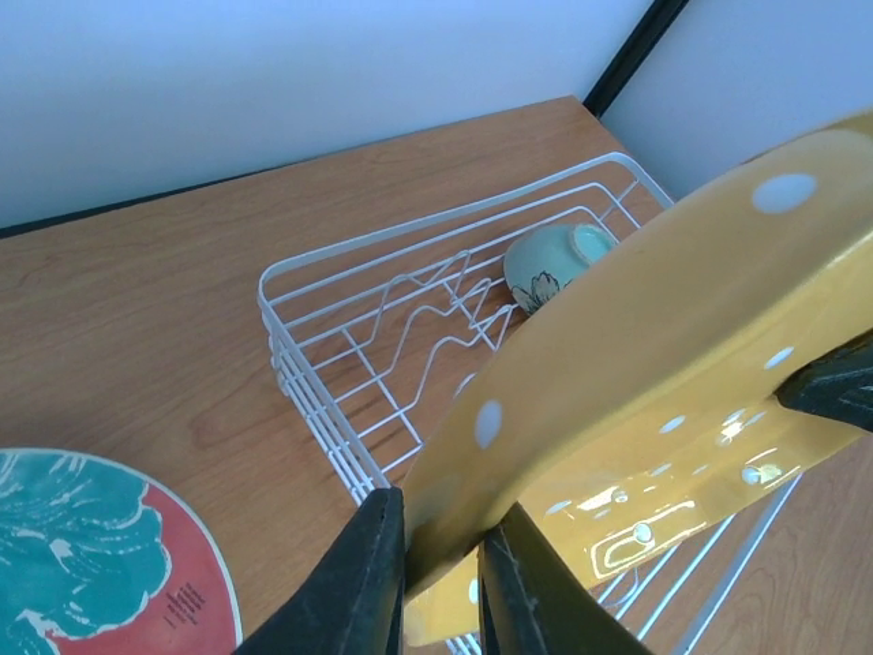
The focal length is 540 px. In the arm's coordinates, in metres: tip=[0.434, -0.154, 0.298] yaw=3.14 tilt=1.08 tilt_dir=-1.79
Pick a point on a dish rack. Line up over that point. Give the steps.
Dish rack: pixel (383, 319)
Where the gripper would land: (439, 524)
Error right in the image ≈ 0.058 m, ignoring height (the point only appears left of the landing spot because of the viewpoint)
Error up in the image ≈ 0.241 m
Image right, in the arm's axes = (cos(yaw), sin(yaw)) = (cos(3.14), sin(3.14)) = (-1.000, 0.002)
Image up, in the arm's axes = (-sin(yaw), cos(yaw)) = (-0.002, -1.000)
Move = error right · image right + error up · image up = 0.058 · (-1.000, 0.002) + 0.241 · (-0.002, -1.000) = (-0.058, -0.241) m
New position = tip + move = (0.434, -0.154) + (-0.058, -0.241) = (0.376, -0.395) m
Distance to move = √((-0.058)² + (-0.241)²) = 0.248 m
Lined up before moving (within 0.02 m)? 0.248 ≥ 0.02, so no
